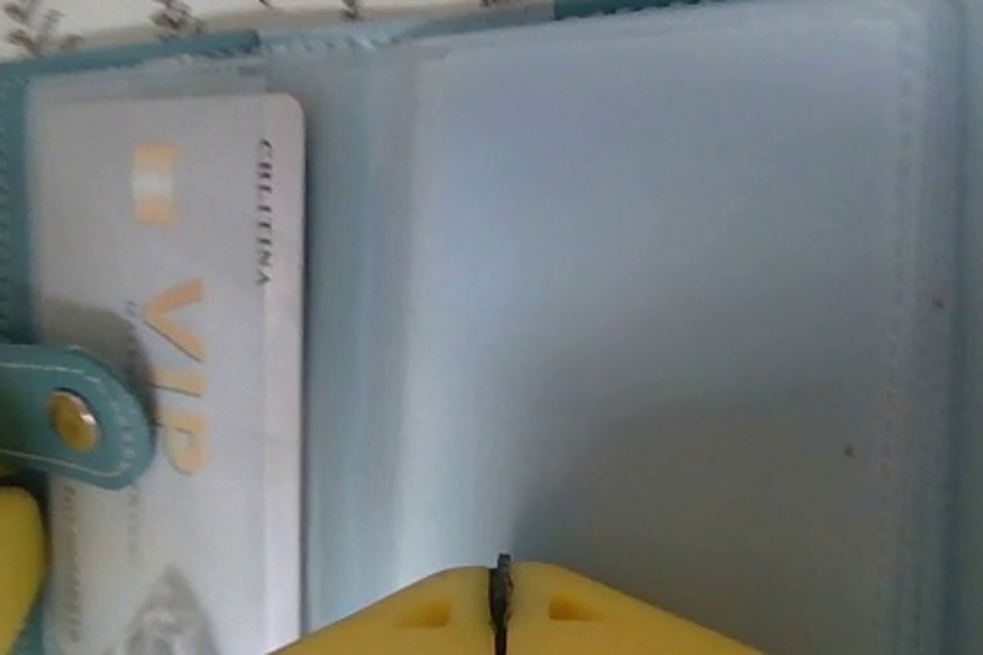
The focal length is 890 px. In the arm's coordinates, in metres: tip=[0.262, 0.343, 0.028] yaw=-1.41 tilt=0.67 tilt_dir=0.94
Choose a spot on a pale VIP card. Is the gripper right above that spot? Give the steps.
Pale VIP card: at (167, 197)
Going straight down, the gripper lands at: (522, 593)
Offset right in the picture ≈ -0.050 m
Offset up in the picture ≈ 0.047 m
Picture right, in the arm's axes = (cos(yaw), sin(yaw)) = (cos(-1.41), sin(-1.41)) = (0.160, -0.987)
Picture up, in the arm's axes = (-sin(yaw), cos(yaw)) = (0.987, 0.160)
Move = offset right × picture right + offset up × picture up = -0.050 × (0.160, -0.987) + 0.047 × (0.987, 0.160) = (0.038, 0.057) m
Goal = tip + move = (0.262, 0.343) + (0.038, 0.057) = (0.300, 0.400) m
Length of the move = √(0.038² + 0.057²) = 0.069 m
Lined up (within 0.02 m)? 0.069 ≥ 0.02, so no
